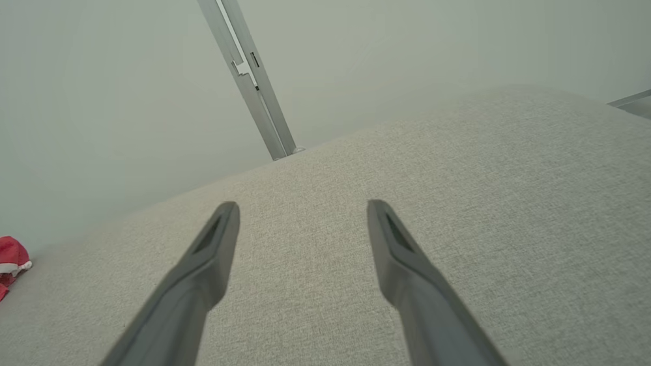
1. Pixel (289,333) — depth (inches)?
9.5 in.
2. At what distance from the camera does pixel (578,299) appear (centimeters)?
20.9 cm.
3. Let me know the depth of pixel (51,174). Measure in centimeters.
80.3 cm.
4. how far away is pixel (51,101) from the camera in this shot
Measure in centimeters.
71.6 cm.
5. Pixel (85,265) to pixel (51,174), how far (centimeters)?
58.4 cm.
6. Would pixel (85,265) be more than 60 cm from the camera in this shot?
No.
